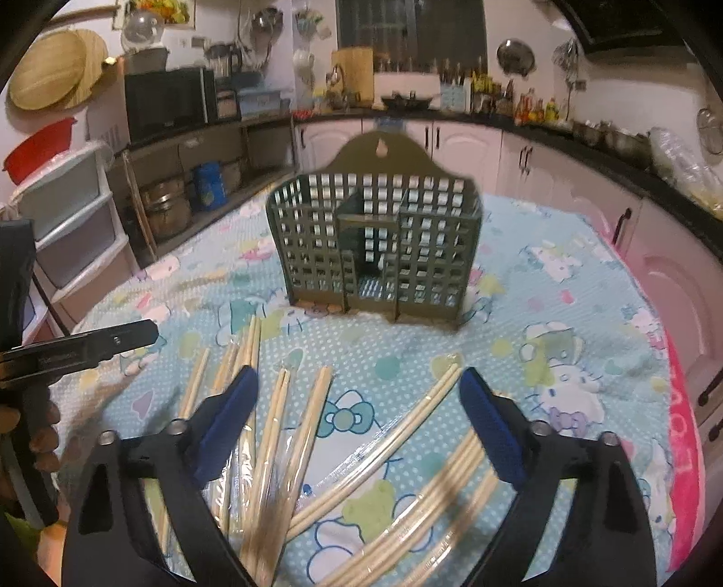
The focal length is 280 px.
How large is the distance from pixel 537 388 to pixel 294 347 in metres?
0.209

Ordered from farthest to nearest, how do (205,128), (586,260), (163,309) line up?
(205,128) → (586,260) → (163,309)

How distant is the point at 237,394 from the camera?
0.290ft

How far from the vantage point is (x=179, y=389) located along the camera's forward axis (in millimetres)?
195

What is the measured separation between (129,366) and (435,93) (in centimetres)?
220.3

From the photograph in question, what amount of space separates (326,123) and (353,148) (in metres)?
1.487

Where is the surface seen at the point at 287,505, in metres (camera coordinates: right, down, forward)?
(-0.043, 0.126, 0.129)

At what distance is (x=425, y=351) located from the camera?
222mm

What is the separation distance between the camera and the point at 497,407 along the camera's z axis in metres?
0.081

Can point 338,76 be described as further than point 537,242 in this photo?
Yes

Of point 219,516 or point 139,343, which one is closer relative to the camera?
point 219,516

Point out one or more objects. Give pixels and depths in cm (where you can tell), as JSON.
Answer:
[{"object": "wrapped chopsticks", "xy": [398, 429], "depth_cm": 17.1}, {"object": "green utensil holder", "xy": [375, 253]}]

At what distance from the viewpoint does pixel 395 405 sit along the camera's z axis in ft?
0.613

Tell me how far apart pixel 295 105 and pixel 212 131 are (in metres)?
0.971

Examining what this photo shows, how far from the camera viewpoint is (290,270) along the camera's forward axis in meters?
0.262

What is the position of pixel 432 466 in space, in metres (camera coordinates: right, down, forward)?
(0.046, 0.107, 0.148)

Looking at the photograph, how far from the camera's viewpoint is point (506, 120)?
1.373 meters

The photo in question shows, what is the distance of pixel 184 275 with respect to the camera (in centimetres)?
33.8
